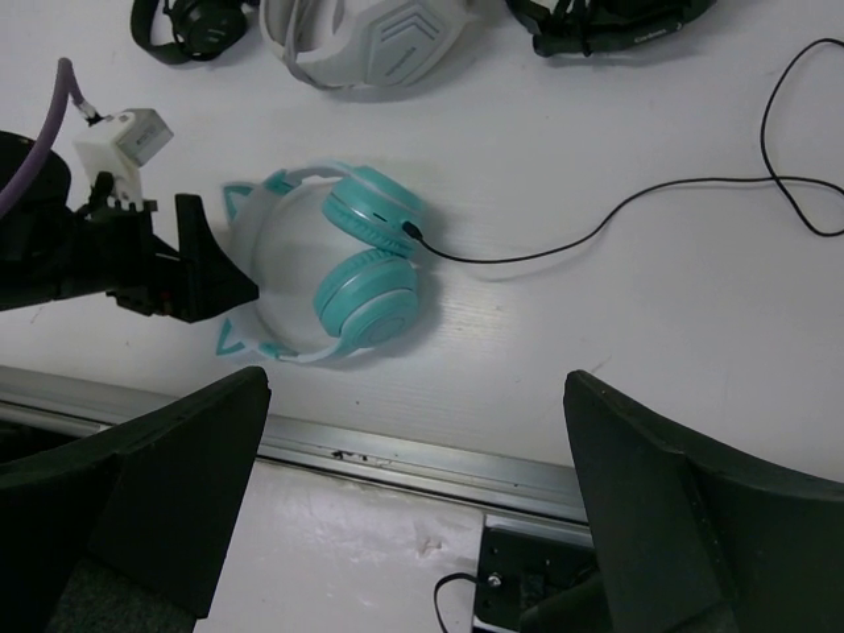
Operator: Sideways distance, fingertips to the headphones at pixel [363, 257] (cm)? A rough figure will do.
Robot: 5 cm left, more or less.
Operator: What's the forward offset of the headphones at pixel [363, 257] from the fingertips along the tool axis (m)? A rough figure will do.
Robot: Something like 0.21 m.
